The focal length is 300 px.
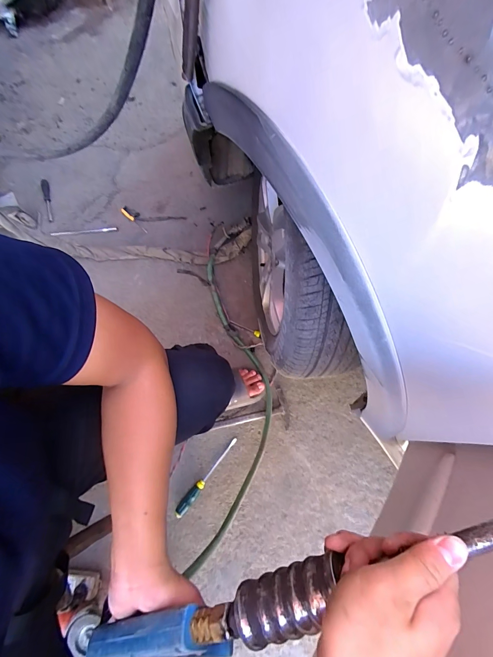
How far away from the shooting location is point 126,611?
0.338 meters

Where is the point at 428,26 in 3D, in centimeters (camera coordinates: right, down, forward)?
(12.7, -21.1, 21.3)

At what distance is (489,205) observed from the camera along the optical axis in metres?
0.220

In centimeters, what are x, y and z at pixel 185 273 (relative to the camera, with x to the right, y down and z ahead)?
(-20.8, -18.6, 103.1)

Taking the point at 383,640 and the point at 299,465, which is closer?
the point at 383,640

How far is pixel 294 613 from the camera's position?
0.786 ft

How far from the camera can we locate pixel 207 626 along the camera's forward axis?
280mm

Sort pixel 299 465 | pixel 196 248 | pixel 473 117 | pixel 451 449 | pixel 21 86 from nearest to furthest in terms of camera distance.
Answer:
pixel 473 117, pixel 451 449, pixel 299 465, pixel 196 248, pixel 21 86

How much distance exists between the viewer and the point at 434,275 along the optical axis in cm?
29.0

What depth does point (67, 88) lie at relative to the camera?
1.219 m

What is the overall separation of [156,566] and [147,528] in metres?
0.041

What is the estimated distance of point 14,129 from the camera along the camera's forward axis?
1187mm

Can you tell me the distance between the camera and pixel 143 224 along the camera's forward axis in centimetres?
108.6

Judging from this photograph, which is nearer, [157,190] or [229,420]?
[229,420]

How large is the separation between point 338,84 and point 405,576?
1.738 ft

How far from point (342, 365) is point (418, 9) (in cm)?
47.3

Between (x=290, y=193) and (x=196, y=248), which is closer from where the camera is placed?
(x=290, y=193)

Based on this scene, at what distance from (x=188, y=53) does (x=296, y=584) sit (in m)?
0.651

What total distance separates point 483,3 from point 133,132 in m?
1.333

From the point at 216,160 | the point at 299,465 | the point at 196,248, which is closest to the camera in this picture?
the point at 216,160

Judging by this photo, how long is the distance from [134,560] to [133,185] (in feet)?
3.810

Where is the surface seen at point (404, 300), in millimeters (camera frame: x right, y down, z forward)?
(178, -32, 341)

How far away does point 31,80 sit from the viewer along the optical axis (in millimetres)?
1246
